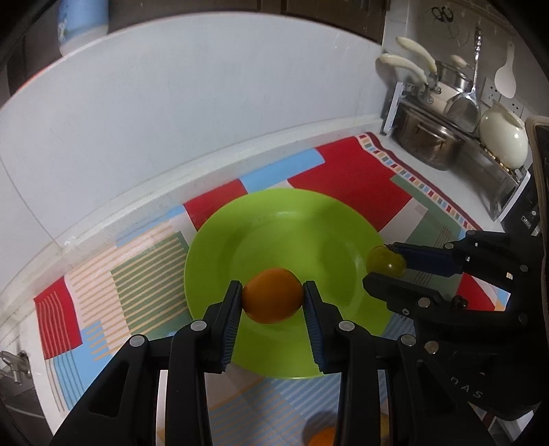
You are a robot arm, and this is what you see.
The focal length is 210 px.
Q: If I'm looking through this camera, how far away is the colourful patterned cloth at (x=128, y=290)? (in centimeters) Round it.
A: 19
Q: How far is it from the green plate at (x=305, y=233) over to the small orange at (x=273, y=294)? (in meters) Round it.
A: 0.15
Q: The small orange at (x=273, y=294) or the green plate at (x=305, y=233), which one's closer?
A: small orange
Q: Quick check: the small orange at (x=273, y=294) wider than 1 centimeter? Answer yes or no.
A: Yes
